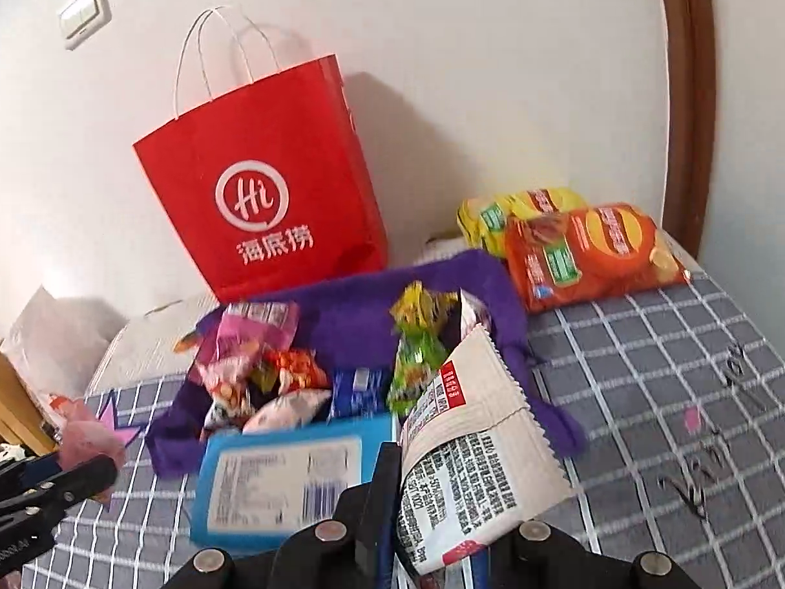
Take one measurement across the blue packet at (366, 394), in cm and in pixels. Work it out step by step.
True size ~ 4.8 cm
Opposite edges: (332, 394), (386, 394)
Size in pixels = 386 - 332 = 54 px
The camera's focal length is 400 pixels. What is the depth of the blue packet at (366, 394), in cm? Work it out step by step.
Distance = focal length * true size / size in pixels = 400 * 4.8 / 54 = 35.6 cm
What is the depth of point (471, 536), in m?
0.07
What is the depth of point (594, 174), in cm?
51.3
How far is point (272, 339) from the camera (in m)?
0.38
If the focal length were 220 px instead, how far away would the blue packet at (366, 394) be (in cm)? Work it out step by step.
Distance = focal length * true size / size in pixels = 220 * 4.8 / 54 = 19.6 cm
